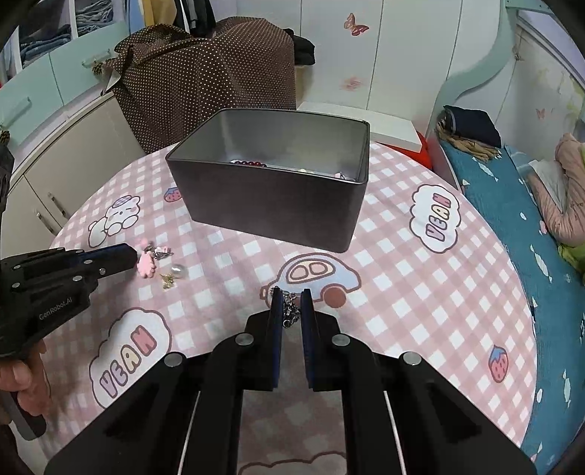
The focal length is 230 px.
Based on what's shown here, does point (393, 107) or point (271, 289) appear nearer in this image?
point (271, 289)

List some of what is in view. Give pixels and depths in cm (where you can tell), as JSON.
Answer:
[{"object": "open dark metal tin", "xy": [276, 204], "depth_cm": 15.1}, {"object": "silver chain", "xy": [291, 313]}]

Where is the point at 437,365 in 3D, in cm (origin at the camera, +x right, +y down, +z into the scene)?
(10.0, 8.8, 11.7)

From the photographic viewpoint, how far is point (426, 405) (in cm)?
4.5

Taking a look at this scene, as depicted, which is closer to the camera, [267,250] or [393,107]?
[267,250]

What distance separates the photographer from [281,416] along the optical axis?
106 mm

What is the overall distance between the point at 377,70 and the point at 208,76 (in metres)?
0.92

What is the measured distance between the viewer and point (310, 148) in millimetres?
211

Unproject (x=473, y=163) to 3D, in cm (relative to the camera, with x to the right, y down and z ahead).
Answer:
(82.0, -33.5, 76.3)

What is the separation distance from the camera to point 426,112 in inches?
38.76

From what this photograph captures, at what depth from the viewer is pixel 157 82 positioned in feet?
1.65

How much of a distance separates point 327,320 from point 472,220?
213mm

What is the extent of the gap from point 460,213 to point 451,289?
9.8 centimetres

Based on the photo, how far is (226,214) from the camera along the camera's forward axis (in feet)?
0.58

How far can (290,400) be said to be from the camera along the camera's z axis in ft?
0.37

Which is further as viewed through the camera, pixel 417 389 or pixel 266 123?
pixel 266 123

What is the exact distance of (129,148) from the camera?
682 mm

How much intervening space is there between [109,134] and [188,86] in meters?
0.37
